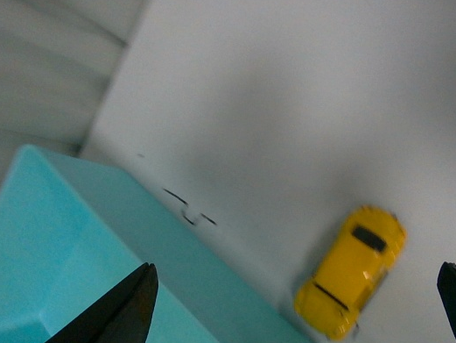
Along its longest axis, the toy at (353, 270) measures 10 centimetres.
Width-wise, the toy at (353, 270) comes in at 4 centimetres.
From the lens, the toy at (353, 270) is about 24 centimetres away.
